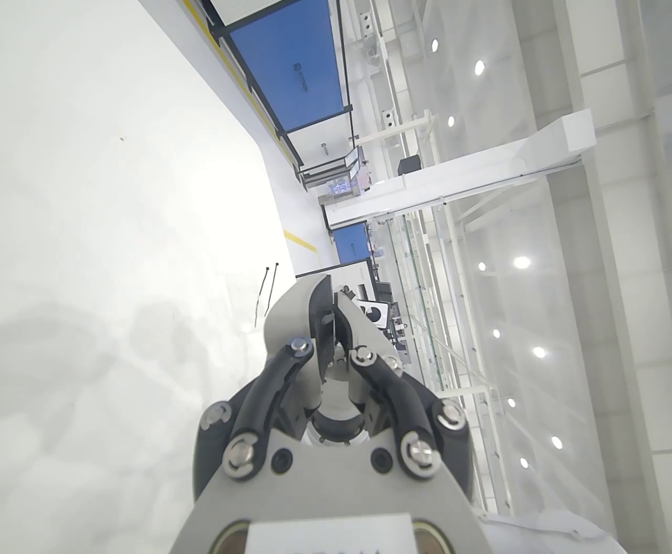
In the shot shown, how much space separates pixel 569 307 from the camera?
2.857 meters

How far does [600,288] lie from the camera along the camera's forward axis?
2518 mm

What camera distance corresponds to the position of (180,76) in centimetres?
33.1

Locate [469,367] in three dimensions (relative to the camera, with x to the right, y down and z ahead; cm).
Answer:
(272.3, 148.1, 472.0)

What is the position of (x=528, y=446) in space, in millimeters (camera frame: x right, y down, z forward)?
(3267, 2561, 3868)

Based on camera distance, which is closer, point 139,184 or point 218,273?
point 139,184

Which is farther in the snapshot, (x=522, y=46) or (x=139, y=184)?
(x=522, y=46)

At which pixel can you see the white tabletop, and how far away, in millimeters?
[105,184], 200 millimeters

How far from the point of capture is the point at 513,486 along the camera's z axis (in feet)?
14.309

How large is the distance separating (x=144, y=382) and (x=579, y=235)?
3.924m

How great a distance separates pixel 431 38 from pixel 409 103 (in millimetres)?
986

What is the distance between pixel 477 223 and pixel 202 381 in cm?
487.1

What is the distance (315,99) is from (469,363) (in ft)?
16.698

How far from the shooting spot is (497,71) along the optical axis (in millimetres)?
3050

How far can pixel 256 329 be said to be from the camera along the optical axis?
38.8 centimetres

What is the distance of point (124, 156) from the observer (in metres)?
0.223

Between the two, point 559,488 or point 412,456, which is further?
point 559,488

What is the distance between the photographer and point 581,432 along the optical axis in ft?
9.598
